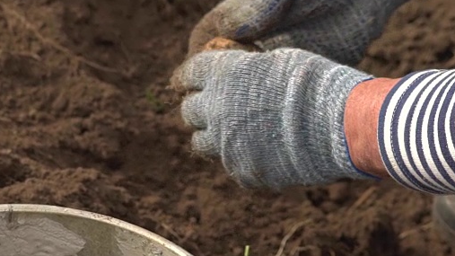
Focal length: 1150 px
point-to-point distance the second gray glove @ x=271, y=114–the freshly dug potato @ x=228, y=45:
8.5 cm
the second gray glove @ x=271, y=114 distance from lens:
80.9 cm
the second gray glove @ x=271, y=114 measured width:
10.1 cm
